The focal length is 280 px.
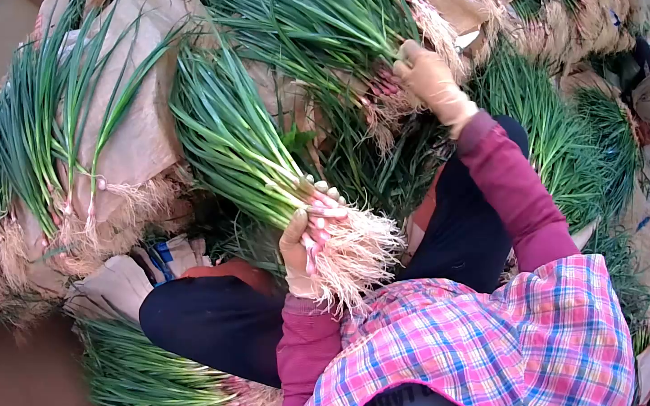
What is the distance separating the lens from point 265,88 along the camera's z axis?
1.752 ft

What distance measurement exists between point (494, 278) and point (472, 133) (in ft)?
0.89

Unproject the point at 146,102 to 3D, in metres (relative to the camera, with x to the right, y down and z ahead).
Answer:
(-0.356, -0.203, 0.446)

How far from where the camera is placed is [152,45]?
1.542 feet

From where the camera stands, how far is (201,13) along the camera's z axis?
560 mm

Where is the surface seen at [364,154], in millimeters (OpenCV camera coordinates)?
(86, -105, 592)

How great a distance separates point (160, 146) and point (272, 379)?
1.535ft

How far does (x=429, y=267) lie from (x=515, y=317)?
0.845 feet

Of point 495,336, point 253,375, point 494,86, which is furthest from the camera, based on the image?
point 494,86

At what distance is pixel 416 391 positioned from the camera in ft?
0.70

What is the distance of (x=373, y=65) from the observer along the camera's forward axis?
0.51 m

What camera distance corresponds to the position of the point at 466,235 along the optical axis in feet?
1.45

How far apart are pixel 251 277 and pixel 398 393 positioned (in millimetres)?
410

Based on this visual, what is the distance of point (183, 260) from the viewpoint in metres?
0.62

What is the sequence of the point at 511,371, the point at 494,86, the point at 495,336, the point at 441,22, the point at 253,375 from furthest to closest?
the point at 494,86 > the point at 441,22 > the point at 253,375 > the point at 495,336 > the point at 511,371

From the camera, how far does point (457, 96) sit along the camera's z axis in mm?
336

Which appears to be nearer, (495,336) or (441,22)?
(495,336)

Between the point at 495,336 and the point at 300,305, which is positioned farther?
the point at 300,305

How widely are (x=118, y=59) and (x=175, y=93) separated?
0.562ft

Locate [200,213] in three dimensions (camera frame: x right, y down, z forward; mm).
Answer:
(-300, 27, 622)

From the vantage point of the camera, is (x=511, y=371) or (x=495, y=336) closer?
(x=511, y=371)

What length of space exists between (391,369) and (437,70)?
1.249 feet

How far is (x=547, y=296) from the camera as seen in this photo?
198 millimetres
